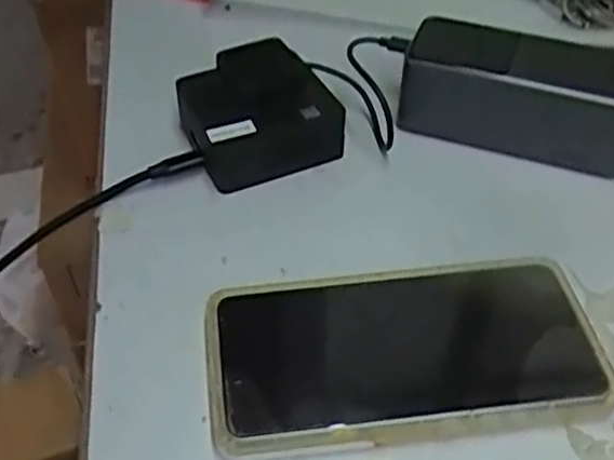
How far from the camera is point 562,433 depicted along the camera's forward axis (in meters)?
0.310

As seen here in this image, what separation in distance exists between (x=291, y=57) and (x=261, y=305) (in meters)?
0.167

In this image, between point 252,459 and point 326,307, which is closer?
point 252,459

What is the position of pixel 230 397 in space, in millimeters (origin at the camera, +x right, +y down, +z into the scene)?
(-32, 69, 307)

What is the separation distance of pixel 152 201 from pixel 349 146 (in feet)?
0.385

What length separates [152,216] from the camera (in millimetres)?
398

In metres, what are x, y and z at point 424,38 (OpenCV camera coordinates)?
(0.069, -0.113, 0.442)

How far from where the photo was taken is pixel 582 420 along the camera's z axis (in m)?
0.311

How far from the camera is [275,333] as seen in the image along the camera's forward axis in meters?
0.338

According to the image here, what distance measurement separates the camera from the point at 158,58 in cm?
70.8

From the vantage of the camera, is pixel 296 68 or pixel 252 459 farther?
pixel 296 68

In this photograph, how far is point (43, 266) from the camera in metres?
0.875

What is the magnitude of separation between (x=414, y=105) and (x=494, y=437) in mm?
212

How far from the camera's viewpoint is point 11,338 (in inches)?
50.44

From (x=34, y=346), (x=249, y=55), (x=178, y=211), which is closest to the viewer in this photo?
(x=178, y=211)

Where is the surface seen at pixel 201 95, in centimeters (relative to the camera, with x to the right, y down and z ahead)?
(-6.2, -7.9, 43.7)

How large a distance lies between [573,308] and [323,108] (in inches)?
6.56

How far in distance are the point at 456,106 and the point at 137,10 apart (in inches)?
12.43

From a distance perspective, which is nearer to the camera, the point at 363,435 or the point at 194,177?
the point at 363,435

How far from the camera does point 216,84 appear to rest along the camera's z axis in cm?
43.9

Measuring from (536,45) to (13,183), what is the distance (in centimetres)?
129.2

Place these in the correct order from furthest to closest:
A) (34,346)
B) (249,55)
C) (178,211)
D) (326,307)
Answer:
(34,346)
(249,55)
(178,211)
(326,307)

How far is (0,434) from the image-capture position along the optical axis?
1.104 meters
